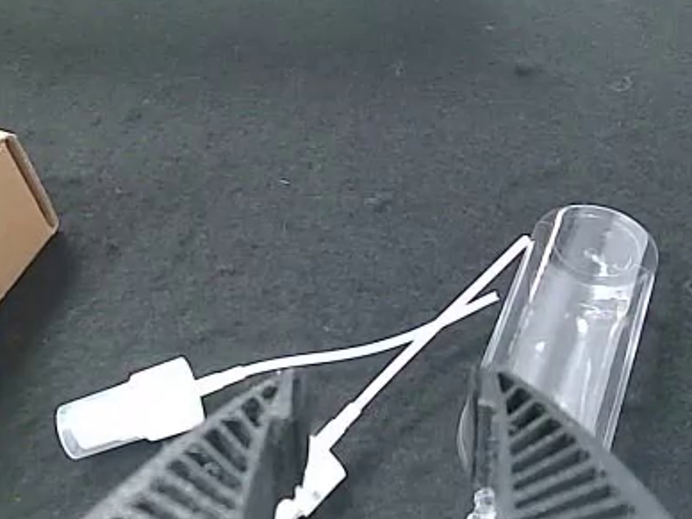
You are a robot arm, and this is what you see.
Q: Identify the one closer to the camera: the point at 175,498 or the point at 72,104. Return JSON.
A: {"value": "point at 175,498"}
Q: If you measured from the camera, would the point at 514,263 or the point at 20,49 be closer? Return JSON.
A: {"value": "point at 514,263"}
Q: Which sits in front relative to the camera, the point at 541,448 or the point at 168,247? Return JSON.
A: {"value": "point at 541,448"}
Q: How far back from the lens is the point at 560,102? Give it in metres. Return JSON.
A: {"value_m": 0.353}
